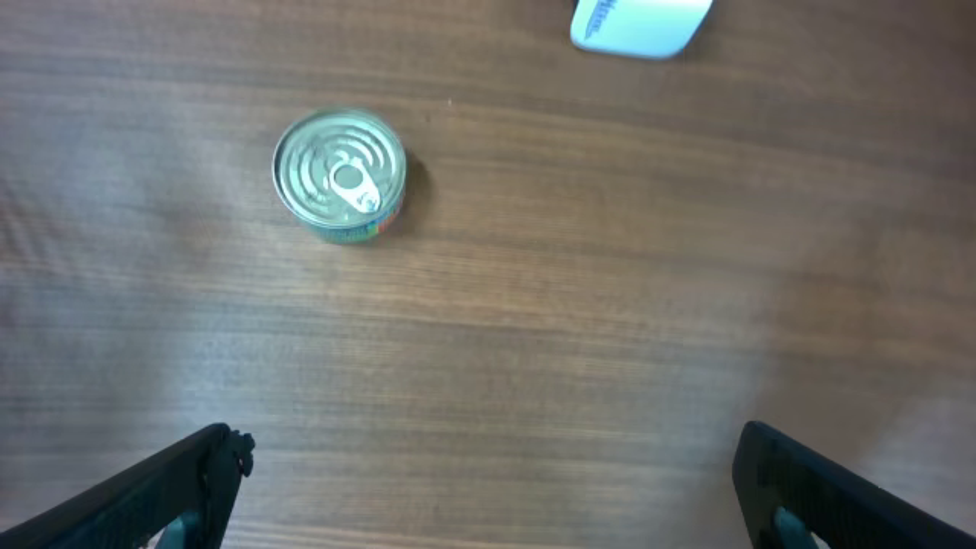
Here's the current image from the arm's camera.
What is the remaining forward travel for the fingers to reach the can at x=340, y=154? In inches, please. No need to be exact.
9 inches.

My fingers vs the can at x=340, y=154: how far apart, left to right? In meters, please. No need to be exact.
Left 0.09 meters.

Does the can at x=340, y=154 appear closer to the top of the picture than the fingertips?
Yes.

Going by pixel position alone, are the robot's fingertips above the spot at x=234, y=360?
No.

